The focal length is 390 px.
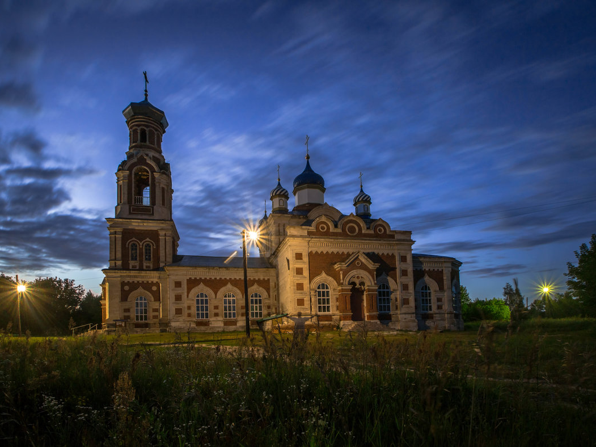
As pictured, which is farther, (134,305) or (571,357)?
(134,305)

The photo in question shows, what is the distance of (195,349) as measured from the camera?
657 cm

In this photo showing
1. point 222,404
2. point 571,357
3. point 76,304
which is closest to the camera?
point 571,357

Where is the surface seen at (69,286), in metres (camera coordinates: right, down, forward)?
(-33.66, 9.24, 56.00)

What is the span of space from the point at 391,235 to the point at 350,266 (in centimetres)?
452

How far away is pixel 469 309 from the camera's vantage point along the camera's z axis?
162 feet

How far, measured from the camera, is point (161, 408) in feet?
13.1

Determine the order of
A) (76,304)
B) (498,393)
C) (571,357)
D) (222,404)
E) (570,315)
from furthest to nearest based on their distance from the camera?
1. (76,304)
2. (570,315)
3. (498,393)
4. (222,404)
5. (571,357)

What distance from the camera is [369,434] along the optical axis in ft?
12.1

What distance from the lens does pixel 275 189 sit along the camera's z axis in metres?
36.8

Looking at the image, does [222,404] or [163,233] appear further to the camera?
[163,233]

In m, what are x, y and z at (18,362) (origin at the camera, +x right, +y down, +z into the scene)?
(-3.98, 1.98, 5.39)

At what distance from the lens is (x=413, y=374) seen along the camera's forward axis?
16.7 ft

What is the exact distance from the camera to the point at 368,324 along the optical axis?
80.5ft

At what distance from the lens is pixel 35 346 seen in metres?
7.52

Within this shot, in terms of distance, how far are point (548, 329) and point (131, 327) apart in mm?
24439

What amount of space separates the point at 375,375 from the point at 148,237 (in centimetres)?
2713

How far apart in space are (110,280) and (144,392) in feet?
82.9

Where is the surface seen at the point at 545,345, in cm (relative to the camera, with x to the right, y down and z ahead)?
(712, 350, 1131)

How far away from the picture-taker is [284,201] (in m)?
36.7

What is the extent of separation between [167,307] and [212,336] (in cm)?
827

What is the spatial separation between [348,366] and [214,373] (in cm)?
184

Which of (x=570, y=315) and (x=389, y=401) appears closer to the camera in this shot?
(x=389, y=401)
